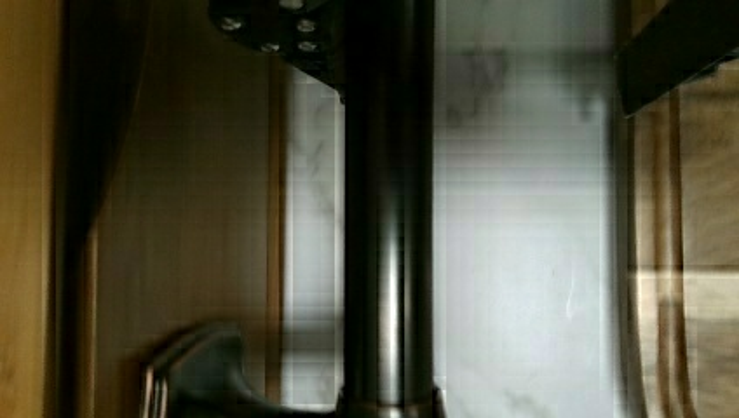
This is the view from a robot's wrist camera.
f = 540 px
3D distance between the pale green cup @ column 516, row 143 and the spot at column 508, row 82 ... Pale green cup not found.
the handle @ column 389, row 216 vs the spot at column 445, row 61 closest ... The handle @ column 389, row 216.
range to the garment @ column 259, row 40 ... Garment not visible.
